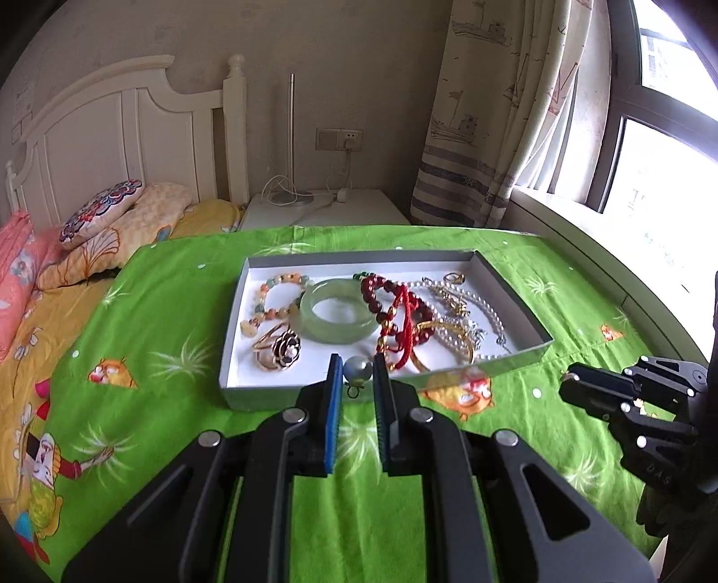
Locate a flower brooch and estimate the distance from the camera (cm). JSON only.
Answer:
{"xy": [286, 349], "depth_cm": 20.5}

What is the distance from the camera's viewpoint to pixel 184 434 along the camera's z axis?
15.6 cm

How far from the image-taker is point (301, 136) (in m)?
0.89

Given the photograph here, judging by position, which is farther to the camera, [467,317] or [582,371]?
[467,317]

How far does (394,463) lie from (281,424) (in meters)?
0.04

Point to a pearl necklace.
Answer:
[491, 314]

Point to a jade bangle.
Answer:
(340, 316)

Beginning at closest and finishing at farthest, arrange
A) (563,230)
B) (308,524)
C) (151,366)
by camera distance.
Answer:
1. (308,524)
2. (151,366)
3. (563,230)

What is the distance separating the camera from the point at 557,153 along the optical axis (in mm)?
554

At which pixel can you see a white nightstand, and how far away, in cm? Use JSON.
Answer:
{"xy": [325, 213], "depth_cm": 83.9}

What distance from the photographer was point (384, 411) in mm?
82

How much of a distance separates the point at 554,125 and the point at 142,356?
885 mm

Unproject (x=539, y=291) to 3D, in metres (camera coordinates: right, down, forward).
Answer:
(0.262, -0.005, 0.338)

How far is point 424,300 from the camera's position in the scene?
30.0 cm

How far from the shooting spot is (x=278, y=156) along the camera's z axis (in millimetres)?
912

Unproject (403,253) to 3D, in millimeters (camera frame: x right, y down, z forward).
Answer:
(55, -50, 327)

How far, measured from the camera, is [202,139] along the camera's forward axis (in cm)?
76.6

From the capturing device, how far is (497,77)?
0.52 metres

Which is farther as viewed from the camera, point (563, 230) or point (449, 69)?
point (449, 69)

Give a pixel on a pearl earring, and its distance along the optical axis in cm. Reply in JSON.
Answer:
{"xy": [358, 370], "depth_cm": 12.3}

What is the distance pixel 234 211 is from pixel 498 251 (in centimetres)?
82.4

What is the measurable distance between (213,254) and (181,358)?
18.0cm

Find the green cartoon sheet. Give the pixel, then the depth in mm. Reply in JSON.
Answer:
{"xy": [171, 323], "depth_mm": 240}
